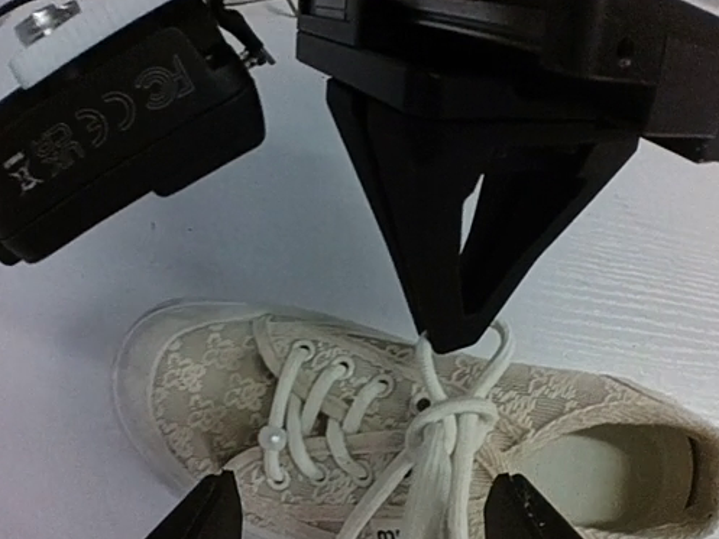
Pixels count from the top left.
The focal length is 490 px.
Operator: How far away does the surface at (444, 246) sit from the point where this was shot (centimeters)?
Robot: approximately 10.9 cm
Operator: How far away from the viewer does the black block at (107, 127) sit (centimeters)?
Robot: approximately 6.1 cm
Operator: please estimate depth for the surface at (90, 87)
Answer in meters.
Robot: approximately 0.058 m
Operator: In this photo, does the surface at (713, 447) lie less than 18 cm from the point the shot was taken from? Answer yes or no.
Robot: yes
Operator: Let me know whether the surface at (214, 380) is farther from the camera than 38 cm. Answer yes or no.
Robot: no
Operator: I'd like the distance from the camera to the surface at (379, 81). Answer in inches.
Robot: approximately 3.4 in
